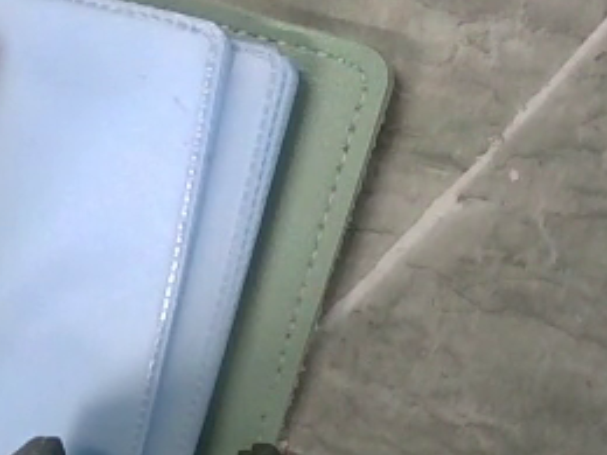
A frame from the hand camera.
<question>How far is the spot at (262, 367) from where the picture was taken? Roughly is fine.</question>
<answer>147 mm</answer>
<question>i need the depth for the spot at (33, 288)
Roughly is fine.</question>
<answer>145 mm</answer>
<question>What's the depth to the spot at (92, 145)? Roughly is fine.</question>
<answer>138 mm</answer>
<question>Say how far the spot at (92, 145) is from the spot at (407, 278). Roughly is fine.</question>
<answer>51 mm</answer>
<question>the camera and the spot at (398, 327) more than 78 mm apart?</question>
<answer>Yes</answer>
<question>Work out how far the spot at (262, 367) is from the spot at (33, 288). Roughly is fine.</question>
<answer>39 mm</answer>
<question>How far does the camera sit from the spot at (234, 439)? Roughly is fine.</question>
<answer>149 mm</answer>
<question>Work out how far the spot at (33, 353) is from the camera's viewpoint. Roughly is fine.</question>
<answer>147 mm</answer>
